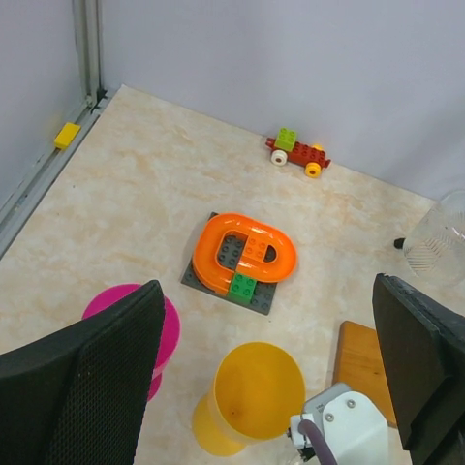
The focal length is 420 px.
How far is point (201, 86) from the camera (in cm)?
71.8
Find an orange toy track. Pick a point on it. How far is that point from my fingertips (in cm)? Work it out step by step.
Where the fingertips would meet: pixel (274, 287), depth ≈ 14.9 cm
Orange toy track: pixel (226, 225), depth ≈ 61.1 cm
Forward = object depth - fingertip depth = 61.1 - 14.9 = 46.2 cm
Right of the fingertips ≈ -7.0 cm
Down from the fingertips ≈ -3.0 cm
Straight-line distance = sqrt(forward^2 + right^2 + down^2) = sqrt(46.2^2 + (-7.0)^2 + (-3.0)^2) = 46.8 cm
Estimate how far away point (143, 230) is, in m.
0.599
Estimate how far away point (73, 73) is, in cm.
67.5
